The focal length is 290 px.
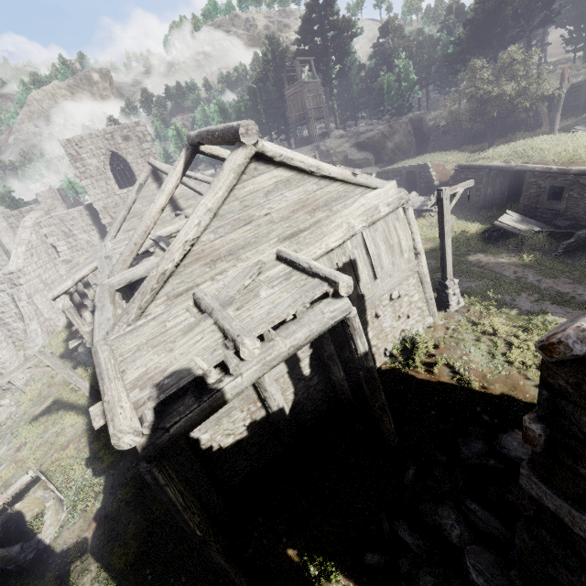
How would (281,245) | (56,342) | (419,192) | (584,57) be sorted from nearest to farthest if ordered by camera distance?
1. (281,245)
2. (56,342)
3. (419,192)
4. (584,57)

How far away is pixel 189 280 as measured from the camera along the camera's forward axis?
259 inches

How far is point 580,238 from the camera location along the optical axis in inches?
523

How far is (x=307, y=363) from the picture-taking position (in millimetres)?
8734

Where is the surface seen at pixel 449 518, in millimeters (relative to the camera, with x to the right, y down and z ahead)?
(3201, 4628, 6008)

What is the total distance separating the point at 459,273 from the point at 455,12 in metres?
77.1

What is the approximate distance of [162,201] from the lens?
9797mm

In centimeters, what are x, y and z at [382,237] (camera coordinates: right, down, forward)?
(281, -175, 923)

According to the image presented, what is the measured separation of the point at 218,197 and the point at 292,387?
18.4 feet

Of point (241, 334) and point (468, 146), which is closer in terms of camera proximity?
point (241, 334)

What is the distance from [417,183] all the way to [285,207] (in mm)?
20203

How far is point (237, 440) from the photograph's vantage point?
8.04m

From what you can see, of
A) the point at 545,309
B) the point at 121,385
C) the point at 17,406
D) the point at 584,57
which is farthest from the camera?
the point at 584,57

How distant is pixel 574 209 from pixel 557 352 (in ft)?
57.9

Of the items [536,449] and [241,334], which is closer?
[536,449]

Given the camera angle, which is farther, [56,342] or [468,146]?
[468,146]

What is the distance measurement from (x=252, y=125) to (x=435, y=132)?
1278 inches

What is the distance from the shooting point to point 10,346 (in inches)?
688

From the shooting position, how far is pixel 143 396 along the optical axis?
4.80m

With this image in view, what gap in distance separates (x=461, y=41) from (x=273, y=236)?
4615 centimetres

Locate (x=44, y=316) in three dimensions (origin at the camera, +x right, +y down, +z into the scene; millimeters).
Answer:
(-18122, 1702, 21359)

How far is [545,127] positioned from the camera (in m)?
26.0

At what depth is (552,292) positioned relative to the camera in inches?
448
